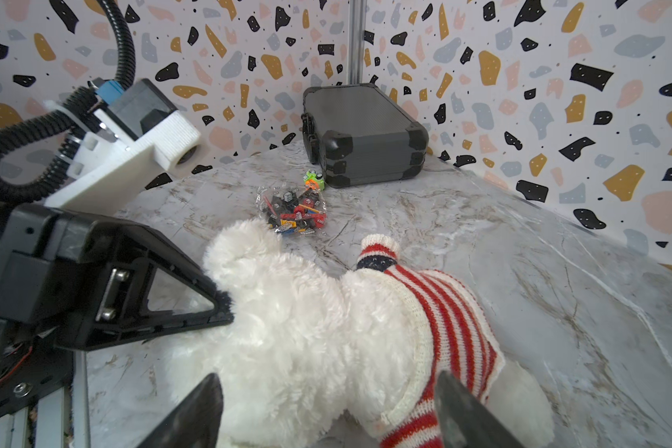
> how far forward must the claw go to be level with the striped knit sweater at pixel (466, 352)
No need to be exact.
Roughly 6 centimetres.
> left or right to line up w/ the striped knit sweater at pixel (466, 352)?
Looks like right.
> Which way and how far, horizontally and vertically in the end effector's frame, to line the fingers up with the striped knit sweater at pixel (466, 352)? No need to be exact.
It's 9 centimetres to the right and 6 centimetres down in the gripper's frame.
